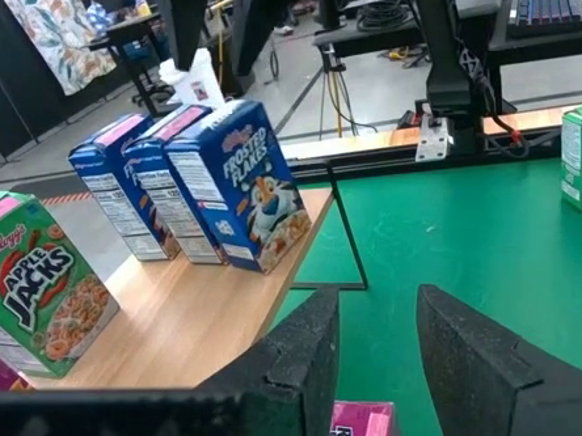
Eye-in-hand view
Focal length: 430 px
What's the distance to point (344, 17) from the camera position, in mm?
1177 millimetres
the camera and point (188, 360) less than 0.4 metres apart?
yes
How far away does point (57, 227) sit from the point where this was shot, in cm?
34.1 centimetres
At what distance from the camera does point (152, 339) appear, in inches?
13.4 inches
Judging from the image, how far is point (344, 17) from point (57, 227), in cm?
105.9 centimetres
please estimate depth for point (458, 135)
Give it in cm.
65.6 centimetres
